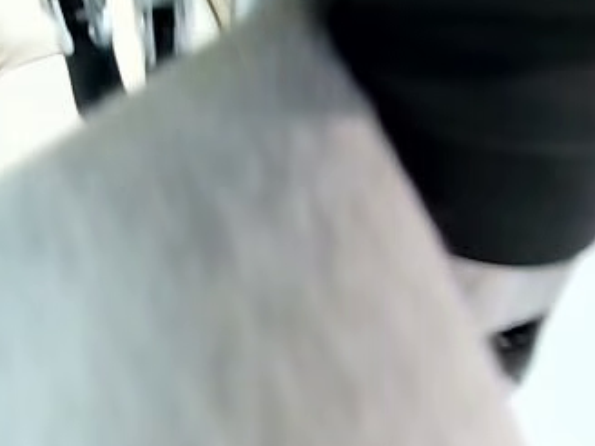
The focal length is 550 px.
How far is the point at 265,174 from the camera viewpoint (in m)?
0.096

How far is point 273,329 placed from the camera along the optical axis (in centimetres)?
8.9

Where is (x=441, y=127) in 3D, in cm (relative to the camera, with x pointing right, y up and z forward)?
(1.8, 1.2, 7.2)

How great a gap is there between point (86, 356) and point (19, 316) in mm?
15

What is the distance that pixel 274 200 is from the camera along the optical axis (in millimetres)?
95

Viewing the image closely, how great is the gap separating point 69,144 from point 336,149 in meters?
0.048

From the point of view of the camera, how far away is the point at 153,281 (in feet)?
0.320

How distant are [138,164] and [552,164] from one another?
0.216 feet

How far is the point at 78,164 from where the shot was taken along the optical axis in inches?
3.75

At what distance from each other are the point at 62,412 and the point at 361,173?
6.3 cm

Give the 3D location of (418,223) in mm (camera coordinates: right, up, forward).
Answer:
(20, 0, 96)

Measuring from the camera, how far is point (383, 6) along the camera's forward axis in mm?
65

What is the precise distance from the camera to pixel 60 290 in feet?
0.317

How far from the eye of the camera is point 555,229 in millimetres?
79

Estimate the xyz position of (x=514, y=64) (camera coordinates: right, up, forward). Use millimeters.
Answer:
(23, 18, 63)

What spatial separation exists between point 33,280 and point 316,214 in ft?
0.173

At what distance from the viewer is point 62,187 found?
0.095 meters

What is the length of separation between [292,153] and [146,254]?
0.033 metres
